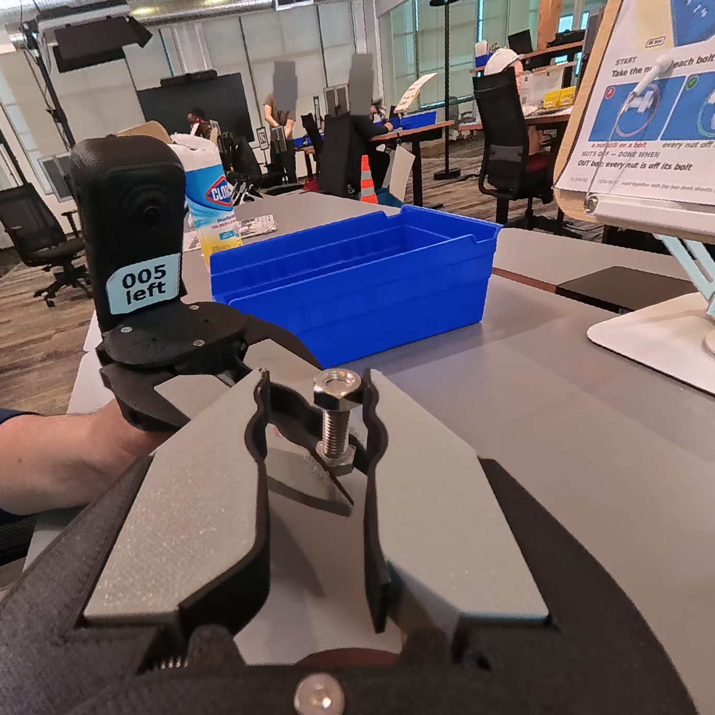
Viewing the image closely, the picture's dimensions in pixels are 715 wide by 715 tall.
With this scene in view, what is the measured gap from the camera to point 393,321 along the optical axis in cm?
45.1

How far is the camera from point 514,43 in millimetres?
4781

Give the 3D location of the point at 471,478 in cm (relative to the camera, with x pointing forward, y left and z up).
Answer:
(8.8, -2.3, -2.6)

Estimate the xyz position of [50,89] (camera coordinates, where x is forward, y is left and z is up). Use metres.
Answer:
(1.383, 1.000, 0.846)

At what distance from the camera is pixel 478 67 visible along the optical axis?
5.135m

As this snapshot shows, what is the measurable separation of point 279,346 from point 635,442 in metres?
0.256

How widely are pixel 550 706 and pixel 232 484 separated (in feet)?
0.202

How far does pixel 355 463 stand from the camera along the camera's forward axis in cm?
16.4

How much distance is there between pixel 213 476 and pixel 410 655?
0.051 m

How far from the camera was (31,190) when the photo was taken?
147.80 inches

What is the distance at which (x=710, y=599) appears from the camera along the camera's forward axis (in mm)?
202

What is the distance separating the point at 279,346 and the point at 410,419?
124 millimetres

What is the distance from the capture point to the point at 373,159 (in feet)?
14.828

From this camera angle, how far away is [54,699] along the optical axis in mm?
43

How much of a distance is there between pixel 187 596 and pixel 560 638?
2.18 inches

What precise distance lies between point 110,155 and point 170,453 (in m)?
0.144

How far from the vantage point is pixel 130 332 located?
8.21 inches

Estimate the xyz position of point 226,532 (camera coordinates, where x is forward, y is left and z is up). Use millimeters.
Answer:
(70, 24, -32)
